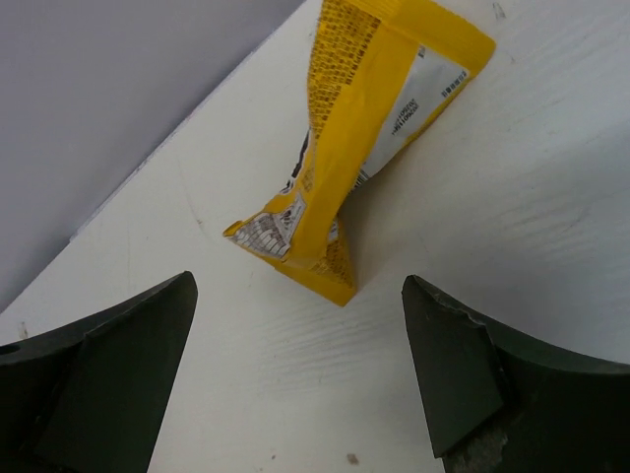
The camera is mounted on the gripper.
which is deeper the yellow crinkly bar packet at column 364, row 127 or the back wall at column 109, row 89 The back wall.
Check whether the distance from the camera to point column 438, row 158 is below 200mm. Yes.
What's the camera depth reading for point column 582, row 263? Approximately 126mm.
